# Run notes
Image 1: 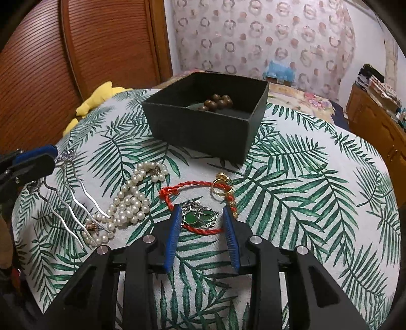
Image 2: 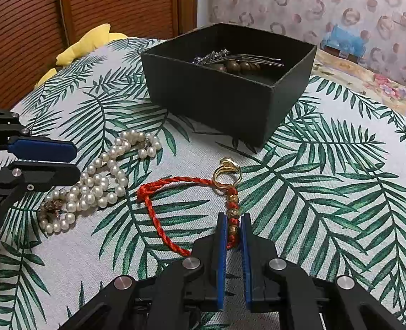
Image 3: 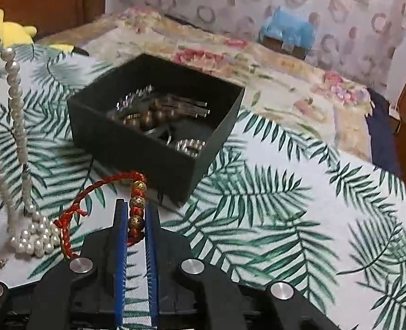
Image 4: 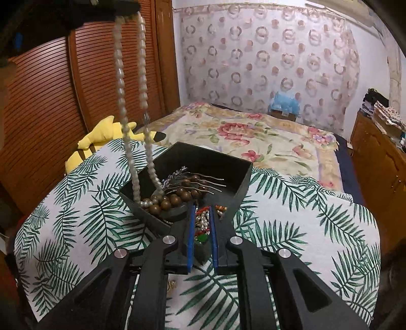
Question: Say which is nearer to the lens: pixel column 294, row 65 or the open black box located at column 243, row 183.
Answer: open black box located at column 243, row 183

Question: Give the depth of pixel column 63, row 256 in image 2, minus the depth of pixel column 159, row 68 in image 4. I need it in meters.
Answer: -0.96

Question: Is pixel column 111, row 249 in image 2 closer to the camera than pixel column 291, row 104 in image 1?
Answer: yep

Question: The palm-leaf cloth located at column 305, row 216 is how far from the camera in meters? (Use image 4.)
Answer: 0.19

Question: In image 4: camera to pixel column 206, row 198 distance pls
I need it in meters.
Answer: 0.23

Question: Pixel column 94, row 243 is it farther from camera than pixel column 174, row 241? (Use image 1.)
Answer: yep

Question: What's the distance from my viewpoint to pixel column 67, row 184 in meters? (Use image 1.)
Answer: 0.17

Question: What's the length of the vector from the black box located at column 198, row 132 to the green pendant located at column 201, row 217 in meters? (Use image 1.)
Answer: 0.08

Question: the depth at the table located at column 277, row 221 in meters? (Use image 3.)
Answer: 0.25

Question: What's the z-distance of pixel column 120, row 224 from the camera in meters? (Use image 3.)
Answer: 0.10

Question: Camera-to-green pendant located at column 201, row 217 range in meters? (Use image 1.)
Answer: 0.13

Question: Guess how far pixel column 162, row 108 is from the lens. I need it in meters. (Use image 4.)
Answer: 1.28

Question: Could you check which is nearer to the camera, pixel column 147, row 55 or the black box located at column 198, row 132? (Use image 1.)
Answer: black box located at column 198, row 132

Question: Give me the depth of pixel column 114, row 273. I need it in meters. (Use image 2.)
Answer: 0.11

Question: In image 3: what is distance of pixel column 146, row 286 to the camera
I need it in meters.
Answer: 0.19

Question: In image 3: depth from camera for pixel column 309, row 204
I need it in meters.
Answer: 0.27

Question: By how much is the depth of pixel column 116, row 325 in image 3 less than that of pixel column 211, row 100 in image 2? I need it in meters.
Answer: 0.09

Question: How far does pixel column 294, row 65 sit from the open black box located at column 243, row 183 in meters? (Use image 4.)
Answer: 1.89

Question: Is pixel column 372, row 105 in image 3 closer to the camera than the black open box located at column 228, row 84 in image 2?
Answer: nope

